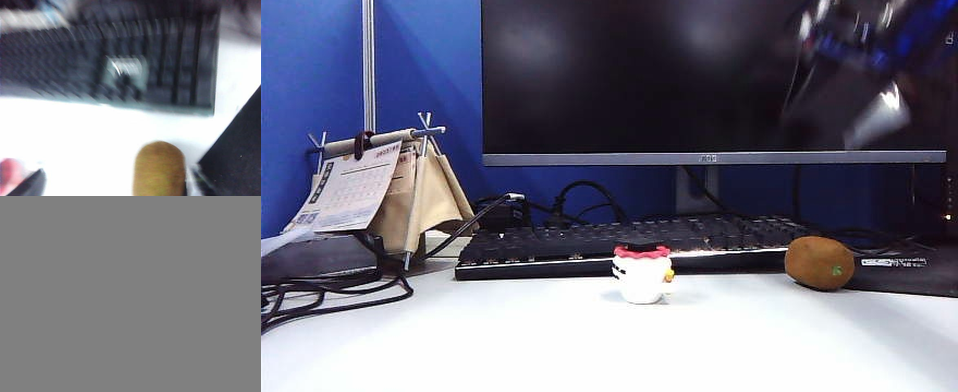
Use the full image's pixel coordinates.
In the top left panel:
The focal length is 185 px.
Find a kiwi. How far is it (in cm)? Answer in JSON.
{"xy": [159, 168], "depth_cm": 17.4}
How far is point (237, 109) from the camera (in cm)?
21.5
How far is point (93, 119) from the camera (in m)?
0.271
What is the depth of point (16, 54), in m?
0.318
